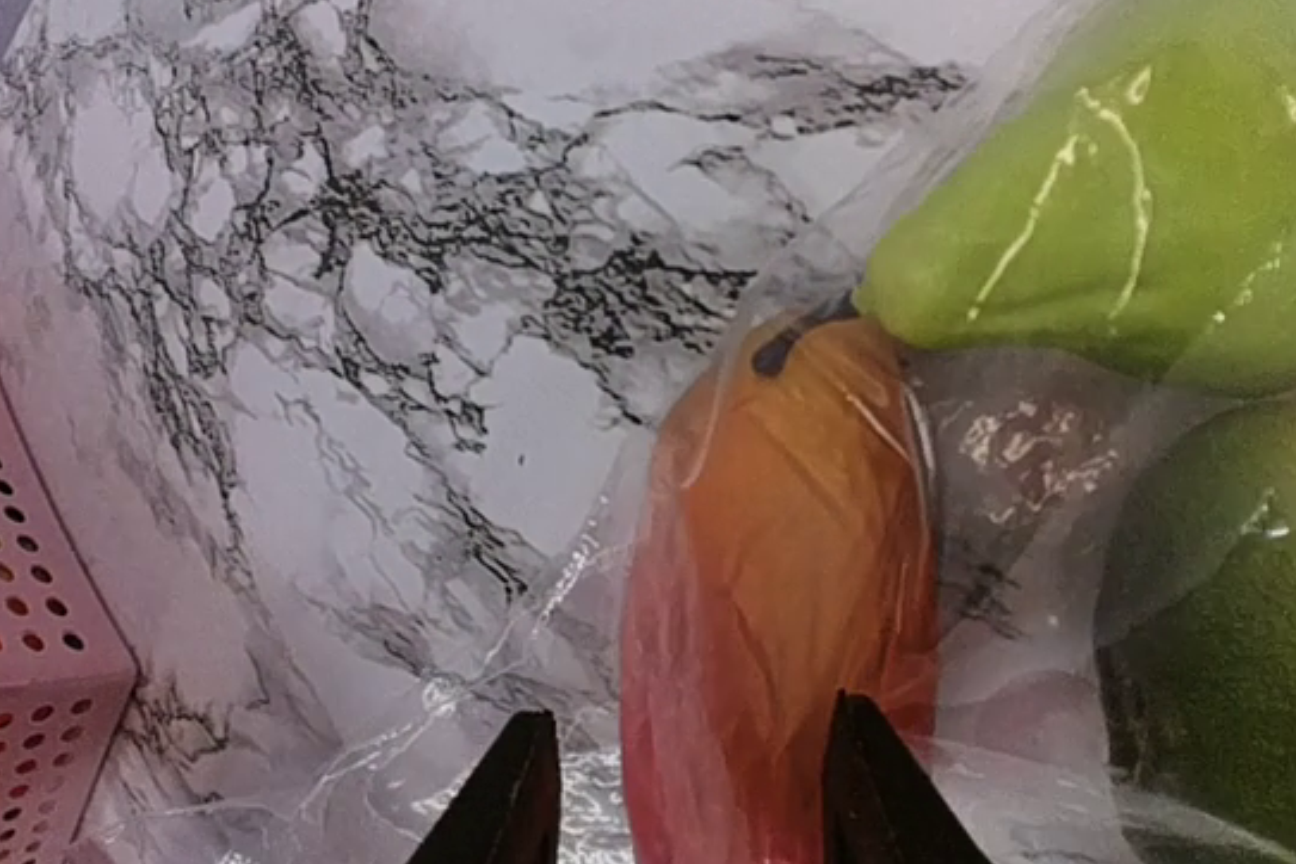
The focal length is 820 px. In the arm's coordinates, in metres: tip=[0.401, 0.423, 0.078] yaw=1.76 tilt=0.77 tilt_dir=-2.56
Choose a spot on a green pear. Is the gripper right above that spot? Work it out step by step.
Green pear: pixel (1185, 216)
Where the gripper would land: (798, 656)
Gap right in the image ≈ 0.067 m
Gap up in the image ≈ 0.064 m
Image right, in the arm's axes = (cos(yaw), sin(yaw)) = (cos(1.76), sin(1.76)) = (-0.188, 0.982)
Image up, in the arm's axes = (-sin(yaw), cos(yaw)) = (-0.982, -0.188)
Move = gap right × image right + gap up × image up = 0.067 × (-0.188, 0.982) + 0.064 × (-0.982, -0.188) = (-0.075, 0.054) m
New position = tip + move = (0.401, 0.423) + (-0.075, 0.054) = (0.326, 0.477) m
Length of the move = √((-0.075)² + 0.054²) = 0.092 m
Lined up (within 0.02 m)? 0.092 ≥ 0.02, so no
